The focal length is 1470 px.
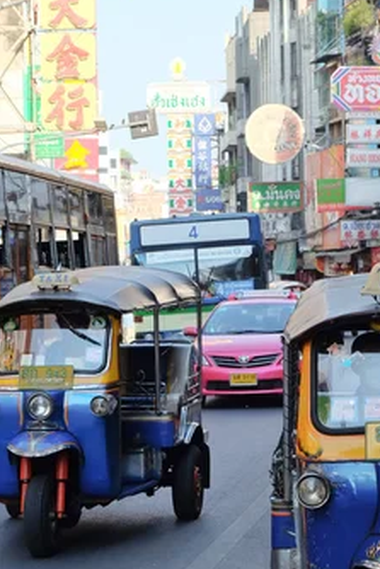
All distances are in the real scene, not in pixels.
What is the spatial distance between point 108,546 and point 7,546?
751 millimetres

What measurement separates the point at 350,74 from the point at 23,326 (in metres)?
29.1

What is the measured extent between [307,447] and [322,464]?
0.12 metres

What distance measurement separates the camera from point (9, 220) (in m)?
17.6

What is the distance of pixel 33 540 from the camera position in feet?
34.0

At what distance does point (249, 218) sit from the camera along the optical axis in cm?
3181

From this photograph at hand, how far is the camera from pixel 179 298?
42.1 ft

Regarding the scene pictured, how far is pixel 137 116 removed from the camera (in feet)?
136

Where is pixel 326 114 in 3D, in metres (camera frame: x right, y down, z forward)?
(6.45, -8.02, 69.38)

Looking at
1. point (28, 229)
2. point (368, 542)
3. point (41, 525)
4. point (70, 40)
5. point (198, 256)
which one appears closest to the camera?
point (368, 542)

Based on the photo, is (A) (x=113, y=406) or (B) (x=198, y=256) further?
(B) (x=198, y=256)

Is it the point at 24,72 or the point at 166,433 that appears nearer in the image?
the point at 166,433

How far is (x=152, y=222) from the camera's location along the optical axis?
30.9 meters

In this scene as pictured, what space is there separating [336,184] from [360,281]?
43.8 metres

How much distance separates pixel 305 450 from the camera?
6.62 meters

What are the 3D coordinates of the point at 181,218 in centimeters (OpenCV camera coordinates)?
(-18, -139, 3119)

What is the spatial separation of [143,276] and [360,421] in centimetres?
592

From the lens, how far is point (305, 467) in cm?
661

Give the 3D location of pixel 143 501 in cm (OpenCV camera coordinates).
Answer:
(-42, 196, 1334)

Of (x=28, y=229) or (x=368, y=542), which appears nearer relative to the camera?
(x=368, y=542)

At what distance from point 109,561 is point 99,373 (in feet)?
4.55

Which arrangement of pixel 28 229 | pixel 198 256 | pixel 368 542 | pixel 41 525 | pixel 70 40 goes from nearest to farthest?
pixel 368 542
pixel 41 525
pixel 28 229
pixel 198 256
pixel 70 40

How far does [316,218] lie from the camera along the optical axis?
70439mm
